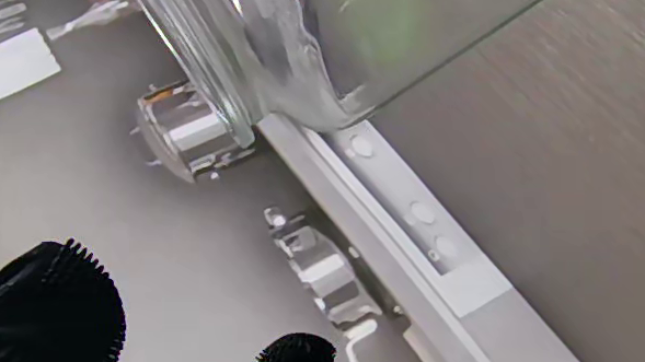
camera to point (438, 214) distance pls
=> ~554 millimetres.
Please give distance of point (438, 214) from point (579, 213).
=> ~223 millimetres.
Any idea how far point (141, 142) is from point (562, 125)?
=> ~447 millimetres.
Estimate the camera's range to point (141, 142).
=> ~629 millimetres.
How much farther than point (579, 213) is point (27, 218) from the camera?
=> ~243 millimetres.
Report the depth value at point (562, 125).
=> ~302 millimetres.
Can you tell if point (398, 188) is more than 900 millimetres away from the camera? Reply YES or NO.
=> NO.
